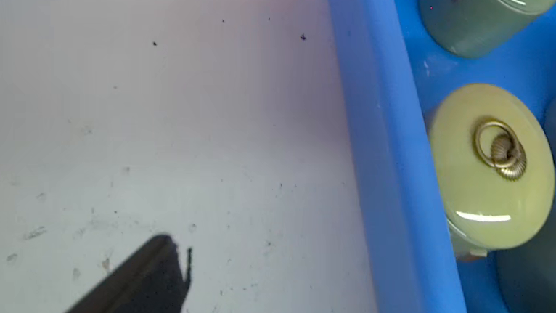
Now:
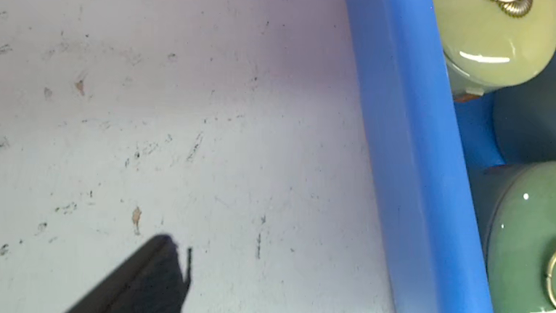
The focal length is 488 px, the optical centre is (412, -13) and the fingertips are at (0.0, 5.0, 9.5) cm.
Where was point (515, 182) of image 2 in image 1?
out of view
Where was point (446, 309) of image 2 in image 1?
out of view
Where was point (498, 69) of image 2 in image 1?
[498, 229]
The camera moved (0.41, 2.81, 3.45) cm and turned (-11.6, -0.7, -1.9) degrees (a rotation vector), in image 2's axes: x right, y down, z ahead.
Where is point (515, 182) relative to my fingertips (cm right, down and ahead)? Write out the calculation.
Same point in image 1: out of view, so can't triangulate
Estimated depth ≈ 22.0 cm
Right of the camera ≈ 4.7 cm
Down from the camera ≈ 8.2 cm
Offset = (right, down, depth) − fingertips = (4.7, 8.2, 22.0) − (0.0, 5.0, 9.5) = (4.7, 3.2, 12.5) cm
Between the fingers? no
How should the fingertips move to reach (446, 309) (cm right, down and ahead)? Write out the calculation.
Same point in image 1: out of view, so can't triangulate
Estimated depth ≈ 15.2 cm
Right of the camera ≈ 1.1 cm
Down from the camera ≈ 9.4 cm
Offset = (right, down, depth) − fingertips = (1.1, 9.4, 15.2) − (0.0, 5.0, 9.5) = (1.1, 4.4, 5.7) cm
Between the fingers? no
